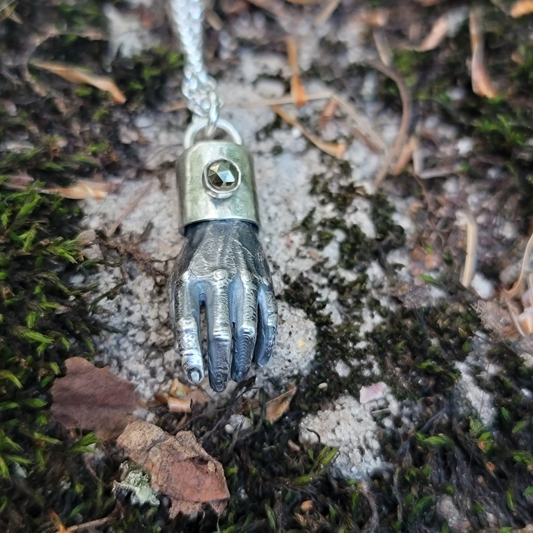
The real-world width of the silver cuff cap at (216, 183) is close to 0.012 m.
The real-world width of the fallen leaf fragment at (177, 467) is close to 0.007 m.
The real-world width of the silver hand pendant is close to 0.011 m.
